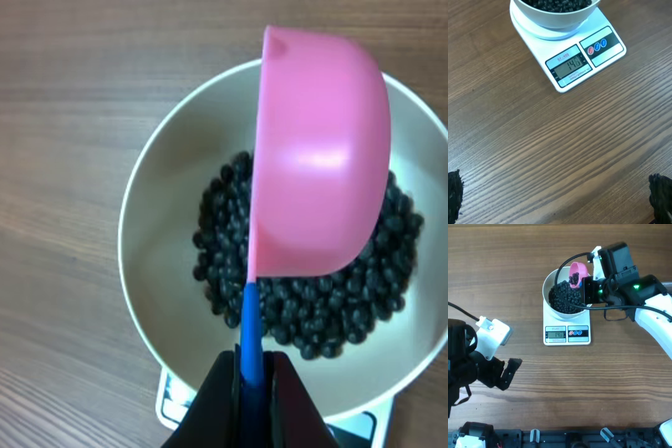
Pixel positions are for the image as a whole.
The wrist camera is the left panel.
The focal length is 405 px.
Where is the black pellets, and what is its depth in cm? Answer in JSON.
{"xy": [340, 310], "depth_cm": 22.0}
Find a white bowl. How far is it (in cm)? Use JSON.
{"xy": [146, 204], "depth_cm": 22.3}
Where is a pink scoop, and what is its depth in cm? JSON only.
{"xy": [320, 162], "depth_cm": 10.0}
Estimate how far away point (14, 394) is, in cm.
35.7
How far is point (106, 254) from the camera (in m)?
0.341
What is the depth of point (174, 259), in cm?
24.0
